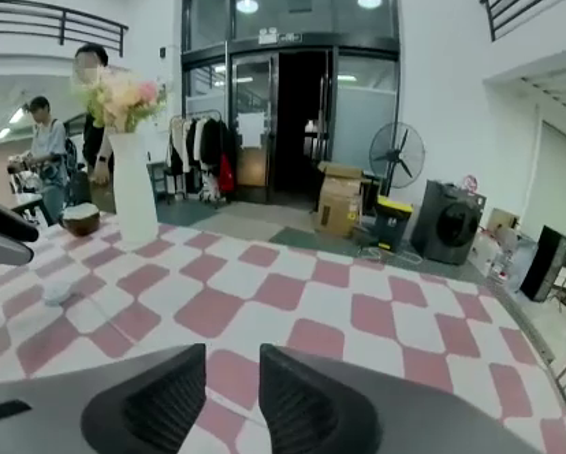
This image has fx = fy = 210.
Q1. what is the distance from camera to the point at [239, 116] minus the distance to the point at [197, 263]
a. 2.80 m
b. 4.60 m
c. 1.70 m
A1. a

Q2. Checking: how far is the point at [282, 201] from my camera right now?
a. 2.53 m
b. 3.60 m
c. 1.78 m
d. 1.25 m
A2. b

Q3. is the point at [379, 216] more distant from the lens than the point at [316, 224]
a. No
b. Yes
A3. a

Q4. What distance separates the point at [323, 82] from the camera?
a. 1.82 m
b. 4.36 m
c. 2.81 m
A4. c

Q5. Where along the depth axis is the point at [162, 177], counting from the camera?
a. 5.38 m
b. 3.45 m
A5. b

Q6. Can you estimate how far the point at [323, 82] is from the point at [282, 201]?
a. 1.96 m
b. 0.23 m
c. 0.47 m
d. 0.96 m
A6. a

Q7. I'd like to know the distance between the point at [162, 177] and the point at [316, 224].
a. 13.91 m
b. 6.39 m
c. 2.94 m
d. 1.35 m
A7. c

